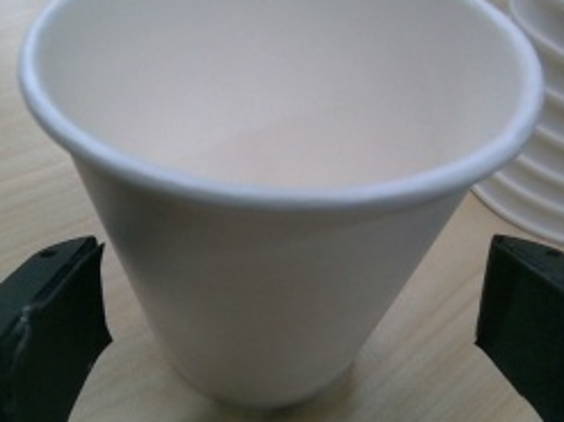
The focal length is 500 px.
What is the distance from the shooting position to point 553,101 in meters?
0.164

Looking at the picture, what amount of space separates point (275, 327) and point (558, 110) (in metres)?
0.126

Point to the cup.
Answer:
(277, 176)

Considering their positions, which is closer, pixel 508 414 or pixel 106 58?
pixel 106 58

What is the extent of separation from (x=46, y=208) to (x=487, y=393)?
6.31 inches

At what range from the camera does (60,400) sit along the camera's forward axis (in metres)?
0.075

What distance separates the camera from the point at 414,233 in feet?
0.218

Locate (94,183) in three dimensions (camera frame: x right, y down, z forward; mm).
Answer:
(-25, -4, 64)

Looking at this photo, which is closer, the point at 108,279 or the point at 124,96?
the point at 124,96

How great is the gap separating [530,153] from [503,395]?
0.083 metres

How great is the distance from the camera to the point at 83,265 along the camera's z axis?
0.084 meters

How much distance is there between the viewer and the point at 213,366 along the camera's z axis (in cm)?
11.4

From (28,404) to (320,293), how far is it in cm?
4.7

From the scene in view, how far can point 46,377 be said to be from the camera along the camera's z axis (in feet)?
0.231

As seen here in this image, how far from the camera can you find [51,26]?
7.6 centimetres

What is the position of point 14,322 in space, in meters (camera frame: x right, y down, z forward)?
(-0.037, 0.015, 0.064)

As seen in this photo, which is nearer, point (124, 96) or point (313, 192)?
point (313, 192)

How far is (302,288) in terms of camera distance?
8.1 cm
